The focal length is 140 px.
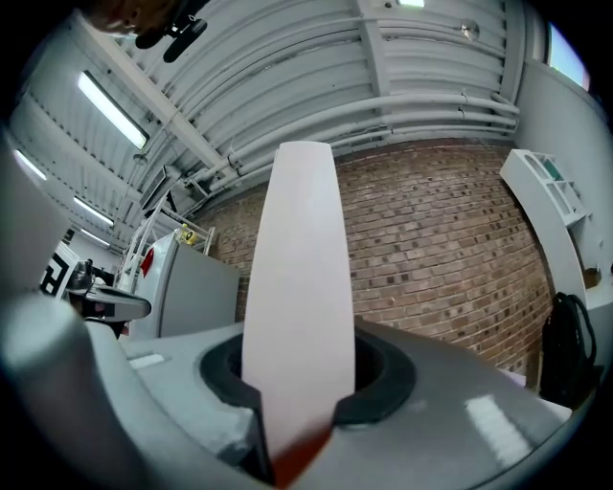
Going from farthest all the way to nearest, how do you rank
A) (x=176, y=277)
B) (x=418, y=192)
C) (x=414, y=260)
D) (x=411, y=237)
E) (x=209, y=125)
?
(x=209, y=125)
(x=418, y=192)
(x=411, y=237)
(x=414, y=260)
(x=176, y=277)

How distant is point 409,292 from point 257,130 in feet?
6.730

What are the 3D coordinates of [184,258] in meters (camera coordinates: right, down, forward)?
(-0.640, 0.083, 0.627)

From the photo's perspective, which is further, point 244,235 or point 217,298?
point 244,235

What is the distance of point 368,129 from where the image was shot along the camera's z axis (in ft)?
3.535

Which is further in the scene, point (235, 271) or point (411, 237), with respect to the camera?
point (235, 271)

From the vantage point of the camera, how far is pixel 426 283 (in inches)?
24.86

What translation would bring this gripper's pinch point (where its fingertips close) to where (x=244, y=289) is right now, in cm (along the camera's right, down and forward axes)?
(-46.7, 30.5, 93.1)

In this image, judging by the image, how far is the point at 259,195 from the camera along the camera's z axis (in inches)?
59.40

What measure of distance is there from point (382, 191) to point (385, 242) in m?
0.420

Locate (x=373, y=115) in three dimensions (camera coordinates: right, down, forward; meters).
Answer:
(0.606, -1.162, 0.989)

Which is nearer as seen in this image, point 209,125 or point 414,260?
point 414,260

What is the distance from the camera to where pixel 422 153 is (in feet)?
3.242

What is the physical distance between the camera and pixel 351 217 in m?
0.972

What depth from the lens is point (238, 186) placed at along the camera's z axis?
1820 millimetres

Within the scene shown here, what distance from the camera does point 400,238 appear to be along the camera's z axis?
78.8cm

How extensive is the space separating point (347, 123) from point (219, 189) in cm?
157.6

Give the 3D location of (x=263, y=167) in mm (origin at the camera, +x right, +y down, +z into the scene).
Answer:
(-437, -776, 1363)

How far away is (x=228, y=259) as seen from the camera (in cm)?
124.7

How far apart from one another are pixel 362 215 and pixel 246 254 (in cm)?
97.1

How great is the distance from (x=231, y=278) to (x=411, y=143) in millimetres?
2021

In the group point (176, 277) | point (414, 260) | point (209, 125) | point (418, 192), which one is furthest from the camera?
point (209, 125)

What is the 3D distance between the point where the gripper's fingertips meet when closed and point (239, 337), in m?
0.048

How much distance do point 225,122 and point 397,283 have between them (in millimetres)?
2200

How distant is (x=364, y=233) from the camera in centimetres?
89.2

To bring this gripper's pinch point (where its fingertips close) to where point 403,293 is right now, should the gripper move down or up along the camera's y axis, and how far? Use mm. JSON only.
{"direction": "down", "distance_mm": 214}

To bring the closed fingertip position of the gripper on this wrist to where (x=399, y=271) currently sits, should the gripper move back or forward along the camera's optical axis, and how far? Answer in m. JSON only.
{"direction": "forward", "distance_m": 0.610}
